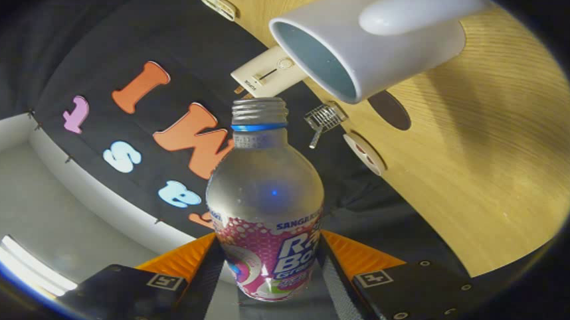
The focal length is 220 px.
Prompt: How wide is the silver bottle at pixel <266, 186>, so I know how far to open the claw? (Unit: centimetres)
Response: 6.0 cm, roughly.

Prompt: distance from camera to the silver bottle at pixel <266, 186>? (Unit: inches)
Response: About 3.8 in from the camera.

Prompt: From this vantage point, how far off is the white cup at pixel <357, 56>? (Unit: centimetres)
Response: Its depth is about 8.7 cm.

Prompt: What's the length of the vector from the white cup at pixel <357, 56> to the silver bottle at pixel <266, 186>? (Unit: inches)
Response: Somewhere around 3.3 in.

